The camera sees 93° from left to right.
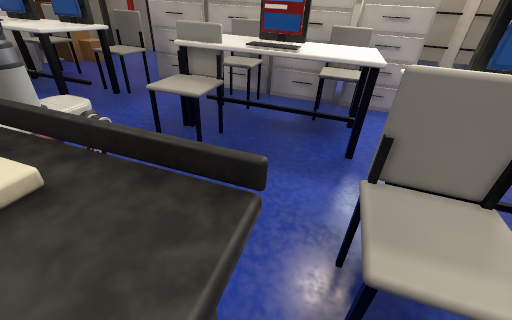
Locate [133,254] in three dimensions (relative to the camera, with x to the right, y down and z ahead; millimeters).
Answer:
(-135, 104, 269)

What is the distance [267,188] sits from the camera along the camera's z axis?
1.62 meters

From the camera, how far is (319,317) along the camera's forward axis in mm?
957

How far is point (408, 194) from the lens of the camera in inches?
33.66

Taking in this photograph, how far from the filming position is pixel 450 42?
405.4 cm

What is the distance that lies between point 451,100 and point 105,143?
891mm

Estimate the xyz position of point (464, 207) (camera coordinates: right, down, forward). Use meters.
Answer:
(0.694, 0.158, 0.812)

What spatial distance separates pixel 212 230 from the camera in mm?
303

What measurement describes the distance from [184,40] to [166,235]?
202.6cm

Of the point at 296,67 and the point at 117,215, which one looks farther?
the point at 296,67

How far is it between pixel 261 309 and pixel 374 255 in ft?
1.85

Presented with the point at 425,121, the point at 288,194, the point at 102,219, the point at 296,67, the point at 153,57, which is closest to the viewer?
the point at 102,219

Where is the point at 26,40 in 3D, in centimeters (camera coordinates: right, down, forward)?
(-306.7, -159.7, 325.7)

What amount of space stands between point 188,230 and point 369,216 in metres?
0.63

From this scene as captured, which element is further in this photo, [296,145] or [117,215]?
[296,145]

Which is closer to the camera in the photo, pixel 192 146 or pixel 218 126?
pixel 192 146

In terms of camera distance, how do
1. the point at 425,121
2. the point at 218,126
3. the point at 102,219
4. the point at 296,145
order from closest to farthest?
the point at 102,219, the point at 425,121, the point at 296,145, the point at 218,126

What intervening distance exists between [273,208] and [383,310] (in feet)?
2.31

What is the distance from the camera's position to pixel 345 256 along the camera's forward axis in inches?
43.28

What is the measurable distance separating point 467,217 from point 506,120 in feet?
1.01

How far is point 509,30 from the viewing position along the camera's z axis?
105.2cm

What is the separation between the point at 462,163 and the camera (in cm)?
78.4

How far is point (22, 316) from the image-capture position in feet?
0.69
